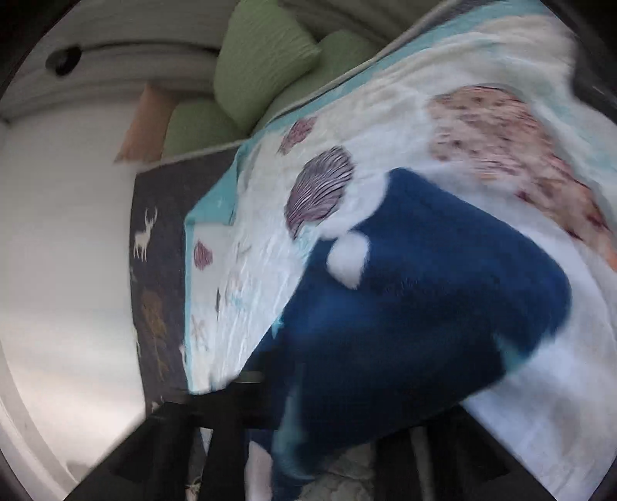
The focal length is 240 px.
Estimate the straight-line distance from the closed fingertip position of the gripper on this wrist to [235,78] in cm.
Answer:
64.0

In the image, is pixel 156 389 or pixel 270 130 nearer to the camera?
pixel 270 130

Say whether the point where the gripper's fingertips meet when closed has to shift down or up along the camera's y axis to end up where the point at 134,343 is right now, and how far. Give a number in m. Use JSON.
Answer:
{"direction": "down", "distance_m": 0.373}

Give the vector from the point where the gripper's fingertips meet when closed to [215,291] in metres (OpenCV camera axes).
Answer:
(-0.283, 0.031, 0.533)

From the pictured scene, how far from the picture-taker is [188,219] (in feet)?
2.357

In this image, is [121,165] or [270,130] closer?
[270,130]

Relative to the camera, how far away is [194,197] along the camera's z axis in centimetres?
72.4

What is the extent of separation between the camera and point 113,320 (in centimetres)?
92.4

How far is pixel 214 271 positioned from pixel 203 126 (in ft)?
1.947

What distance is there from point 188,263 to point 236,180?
0.328 meters

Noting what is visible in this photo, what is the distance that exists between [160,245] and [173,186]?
238 mm

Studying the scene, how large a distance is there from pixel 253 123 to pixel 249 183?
376mm

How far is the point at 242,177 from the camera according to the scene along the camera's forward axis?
0.578 m

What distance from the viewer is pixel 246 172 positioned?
21.15 inches

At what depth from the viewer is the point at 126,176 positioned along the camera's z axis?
837 mm

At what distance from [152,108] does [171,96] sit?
0.317 ft

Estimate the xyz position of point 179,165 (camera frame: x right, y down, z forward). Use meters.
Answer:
(-0.499, -0.392, 0.742)

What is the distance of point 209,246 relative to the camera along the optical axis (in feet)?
2.215

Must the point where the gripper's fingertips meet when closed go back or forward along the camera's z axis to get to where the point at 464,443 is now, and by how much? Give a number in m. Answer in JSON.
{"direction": "back", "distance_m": 0.087}

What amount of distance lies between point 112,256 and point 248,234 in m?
1.057

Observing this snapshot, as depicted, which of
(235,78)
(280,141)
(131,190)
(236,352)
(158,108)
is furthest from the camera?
(131,190)

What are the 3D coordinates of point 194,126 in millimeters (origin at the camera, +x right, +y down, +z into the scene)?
(-464, -565, 741)

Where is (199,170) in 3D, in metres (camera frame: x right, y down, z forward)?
(-0.386, -0.342, 0.710)

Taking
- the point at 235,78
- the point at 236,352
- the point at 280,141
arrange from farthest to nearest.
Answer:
1. the point at 235,78
2. the point at 280,141
3. the point at 236,352

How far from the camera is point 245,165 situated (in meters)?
0.571

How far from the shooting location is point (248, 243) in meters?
0.333

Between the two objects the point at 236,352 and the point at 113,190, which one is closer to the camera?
the point at 236,352
